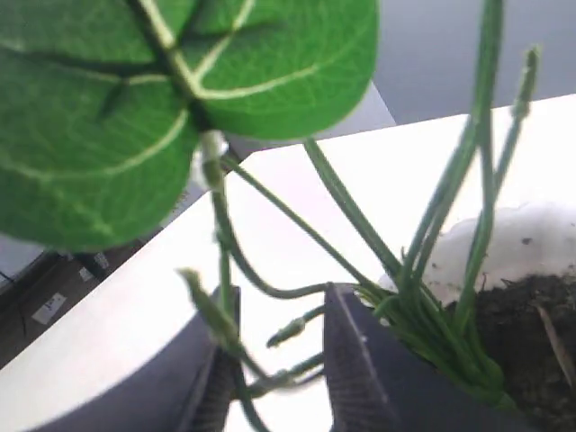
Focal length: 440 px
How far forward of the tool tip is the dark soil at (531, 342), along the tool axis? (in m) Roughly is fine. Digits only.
0.04
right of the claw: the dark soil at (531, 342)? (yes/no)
yes
